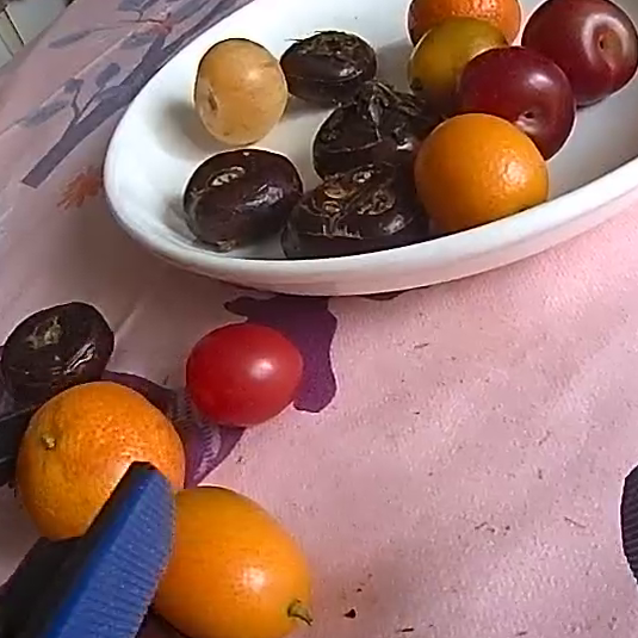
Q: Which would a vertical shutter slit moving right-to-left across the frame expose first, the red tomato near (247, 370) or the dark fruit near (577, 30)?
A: the dark fruit
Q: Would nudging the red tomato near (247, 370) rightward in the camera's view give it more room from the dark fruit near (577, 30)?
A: no
